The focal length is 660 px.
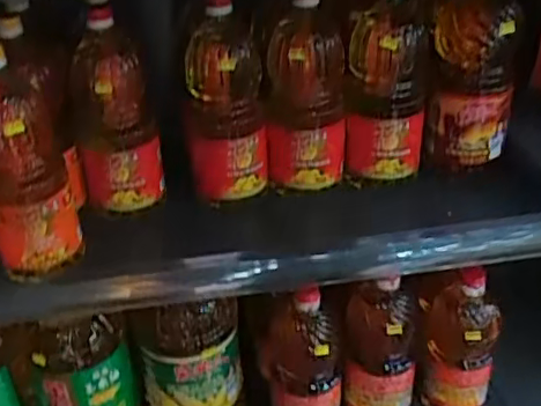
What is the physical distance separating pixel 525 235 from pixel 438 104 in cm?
19.0

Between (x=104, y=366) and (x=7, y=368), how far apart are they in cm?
13.8

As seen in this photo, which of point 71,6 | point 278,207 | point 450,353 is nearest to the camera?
point 71,6

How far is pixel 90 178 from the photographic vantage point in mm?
822

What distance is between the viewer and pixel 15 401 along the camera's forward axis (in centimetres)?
91.8

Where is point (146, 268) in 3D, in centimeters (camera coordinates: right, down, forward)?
(-15.1, 8.0, 78.5)

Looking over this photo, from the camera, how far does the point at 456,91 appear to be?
0.837 meters

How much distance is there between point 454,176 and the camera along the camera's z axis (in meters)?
0.881

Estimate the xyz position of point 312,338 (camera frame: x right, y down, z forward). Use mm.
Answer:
(57, 186, 906)

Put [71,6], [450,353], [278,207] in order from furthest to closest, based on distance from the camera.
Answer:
1. [450,353]
2. [278,207]
3. [71,6]

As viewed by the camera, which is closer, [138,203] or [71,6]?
[71,6]

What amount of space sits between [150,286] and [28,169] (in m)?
0.205

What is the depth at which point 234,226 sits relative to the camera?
0.834 meters

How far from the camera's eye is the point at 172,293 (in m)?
0.806

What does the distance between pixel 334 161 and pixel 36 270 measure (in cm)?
39.9

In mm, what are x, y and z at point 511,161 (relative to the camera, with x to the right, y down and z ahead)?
(309, -54, 876)

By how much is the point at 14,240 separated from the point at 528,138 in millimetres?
651

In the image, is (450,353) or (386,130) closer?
(386,130)

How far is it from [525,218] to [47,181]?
0.566 m

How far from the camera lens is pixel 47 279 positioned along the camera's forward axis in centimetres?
77.7

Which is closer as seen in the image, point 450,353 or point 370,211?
point 370,211

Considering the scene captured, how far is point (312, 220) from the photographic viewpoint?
0.863 meters

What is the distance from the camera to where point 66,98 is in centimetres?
87.8
